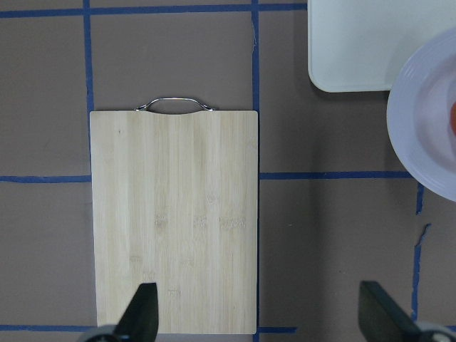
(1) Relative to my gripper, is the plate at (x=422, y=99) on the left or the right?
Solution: right
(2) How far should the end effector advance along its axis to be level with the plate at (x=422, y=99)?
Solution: approximately 27.8 cm
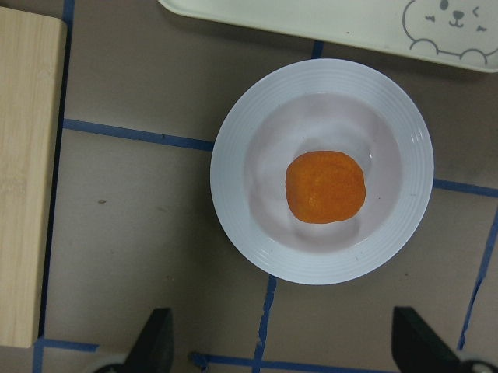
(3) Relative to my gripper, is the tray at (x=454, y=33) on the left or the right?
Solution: right
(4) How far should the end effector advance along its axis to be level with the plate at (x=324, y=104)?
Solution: approximately 20.7 cm
